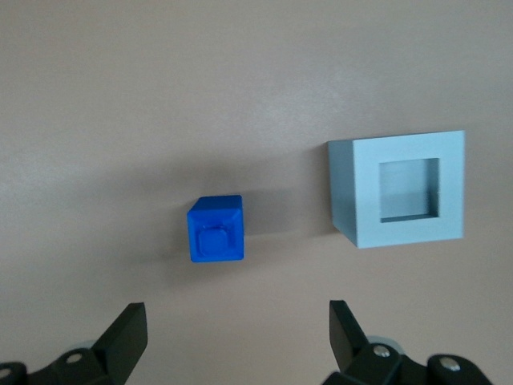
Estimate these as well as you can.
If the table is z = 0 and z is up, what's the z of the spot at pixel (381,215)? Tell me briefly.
The spot at pixel (381,215) is 2.7 inches above the table.
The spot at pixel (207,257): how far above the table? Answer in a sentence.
Relative to the table, the height of the spot at pixel (207,257) is 2.8 inches.
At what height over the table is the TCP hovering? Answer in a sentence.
To bring its tips level with the table, the hand must descend 7.1 inches.
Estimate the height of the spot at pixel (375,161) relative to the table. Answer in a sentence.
Relative to the table, the height of the spot at pixel (375,161) is 3.0 inches.
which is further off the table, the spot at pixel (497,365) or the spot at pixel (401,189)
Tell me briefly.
The one that's higher is the spot at pixel (401,189).
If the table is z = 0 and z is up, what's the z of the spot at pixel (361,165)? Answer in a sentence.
Relative to the table, the height of the spot at pixel (361,165) is 3.1 inches.
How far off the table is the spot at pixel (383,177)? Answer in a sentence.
Measured up from the table, the spot at pixel (383,177) is at 2.8 inches.
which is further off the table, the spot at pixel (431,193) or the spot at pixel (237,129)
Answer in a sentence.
Of the spot at pixel (431,193) and the spot at pixel (237,129), the spot at pixel (431,193) is higher.
